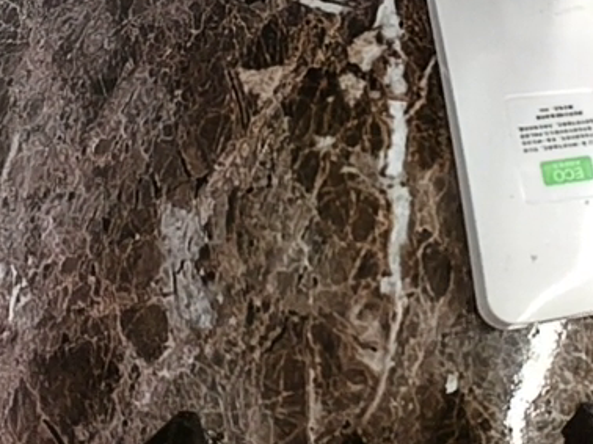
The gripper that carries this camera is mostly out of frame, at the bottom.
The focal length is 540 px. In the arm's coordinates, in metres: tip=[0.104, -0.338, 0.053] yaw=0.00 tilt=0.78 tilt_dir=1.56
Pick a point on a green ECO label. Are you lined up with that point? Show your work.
Green ECO label: pixel (574, 168)
Where the gripper would land if lowered vertically: (386, 413)
Error right in the image ≈ 0.051 m
Error up in the image ≈ 0.062 m
Image right, in the arm's axes = (cos(yaw), sin(yaw)) = (cos(0.00), sin(0.00)) = (1.000, 0.000)
Image up, in the arm's axes = (-sin(yaw), cos(yaw)) = (0.000, 1.000)
Move = error right × image right + error up × image up = 0.051 × (1.000, 0.000) + 0.062 × (0.000, 1.000) = (0.051, 0.062) m
Goal = tip + move = (0.104, -0.338) + (0.051, 0.062) = (0.155, -0.276) m
Distance to move = √(0.051² + 0.062²) = 0.080 m
Lined up (within 0.02 m)? 0.080 ≥ 0.02, so no
